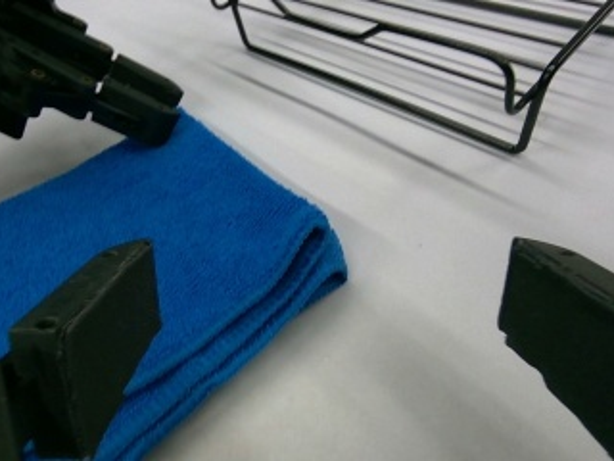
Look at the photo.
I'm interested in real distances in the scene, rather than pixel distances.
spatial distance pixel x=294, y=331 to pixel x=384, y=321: 0.035 metres
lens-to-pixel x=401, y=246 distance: 0.177 metres
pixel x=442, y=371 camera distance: 0.145 metres
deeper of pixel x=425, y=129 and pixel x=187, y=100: pixel x=187, y=100
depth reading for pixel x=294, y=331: 0.163 metres
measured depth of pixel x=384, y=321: 0.159 metres
